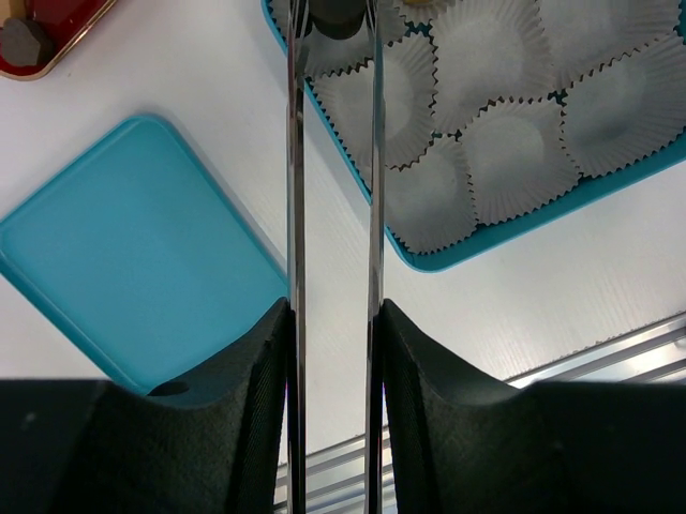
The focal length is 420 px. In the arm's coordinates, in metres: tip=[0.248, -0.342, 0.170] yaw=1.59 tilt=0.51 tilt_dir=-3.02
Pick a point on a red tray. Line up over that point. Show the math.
Red tray: pixel (65, 20)
Spot straight below the gripper: (350, 205)
Offset right in the picture ≈ -0.175 m
Offset up in the picture ≈ 0.115 m
Picture right, in the arm's axes = (cos(yaw), sin(yaw)) = (cos(1.59), sin(1.59)) = (-0.019, 1.000)
Picture up, in the arm's axes = (-sin(yaw), cos(yaw)) = (-1.000, -0.019)
Move = offset right * picture right + offset up * picture up = -0.175 * (-0.019, 1.000) + 0.115 * (-1.000, -0.019) = (-0.112, -0.177) m
Target = tip + move = (0.248, -0.342) + (-0.112, -0.177) = (0.136, -0.519) m
Distance to move = sqrt((-0.112)^2 + (-0.177)^2) = 0.209 m
Lined up to begin with (within 0.02 m)? 0.209 >= 0.02, so no
